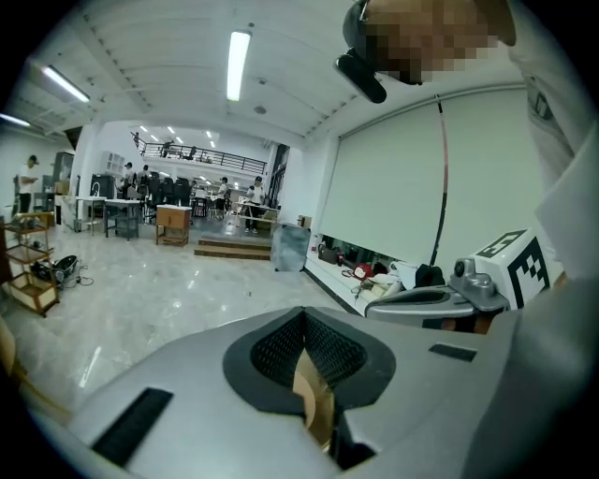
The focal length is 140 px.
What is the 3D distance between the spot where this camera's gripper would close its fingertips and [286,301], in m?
1.525

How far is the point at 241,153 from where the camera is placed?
4269 mm

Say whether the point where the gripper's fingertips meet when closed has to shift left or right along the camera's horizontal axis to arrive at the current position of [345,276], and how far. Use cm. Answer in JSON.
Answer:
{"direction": "right", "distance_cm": 52.2}

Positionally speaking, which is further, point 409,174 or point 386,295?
point 409,174

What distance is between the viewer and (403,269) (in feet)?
3.282

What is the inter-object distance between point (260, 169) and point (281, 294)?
180.99 inches

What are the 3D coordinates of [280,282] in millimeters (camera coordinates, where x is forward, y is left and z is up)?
(1902, 285, -600)

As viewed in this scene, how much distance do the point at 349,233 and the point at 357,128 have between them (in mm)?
1681

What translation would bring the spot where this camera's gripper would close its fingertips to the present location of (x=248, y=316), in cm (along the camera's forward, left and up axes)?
(101.4, 47.4, -64.0)

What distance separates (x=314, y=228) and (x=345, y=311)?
1.367m

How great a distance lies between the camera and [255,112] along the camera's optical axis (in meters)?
2.120

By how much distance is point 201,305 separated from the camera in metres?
1.074

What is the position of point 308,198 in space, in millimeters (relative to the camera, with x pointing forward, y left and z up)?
(2602, -141, 759)

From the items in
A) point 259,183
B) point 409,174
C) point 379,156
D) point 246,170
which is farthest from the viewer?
point 246,170

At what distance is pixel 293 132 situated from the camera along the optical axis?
275.2cm

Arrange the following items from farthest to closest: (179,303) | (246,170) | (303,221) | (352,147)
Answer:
(246,170) → (303,221) → (352,147) → (179,303)

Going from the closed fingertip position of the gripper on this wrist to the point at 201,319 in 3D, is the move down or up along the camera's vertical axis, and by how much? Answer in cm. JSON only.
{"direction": "down", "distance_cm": 60.7}

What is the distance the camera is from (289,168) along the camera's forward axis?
3.706 meters

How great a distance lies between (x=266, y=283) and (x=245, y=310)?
0.609 metres

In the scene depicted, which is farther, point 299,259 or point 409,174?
point 299,259

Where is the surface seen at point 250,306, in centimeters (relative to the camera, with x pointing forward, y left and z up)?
(127.3, 49.7, -66.6)

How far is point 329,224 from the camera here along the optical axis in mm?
2223

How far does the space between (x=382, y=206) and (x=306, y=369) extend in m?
1.625

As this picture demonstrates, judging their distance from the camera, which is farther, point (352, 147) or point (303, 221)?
point (303, 221)

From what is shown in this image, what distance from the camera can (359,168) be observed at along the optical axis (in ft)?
5.827

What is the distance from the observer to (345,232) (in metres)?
1.914

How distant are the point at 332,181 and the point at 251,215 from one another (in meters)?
2.079
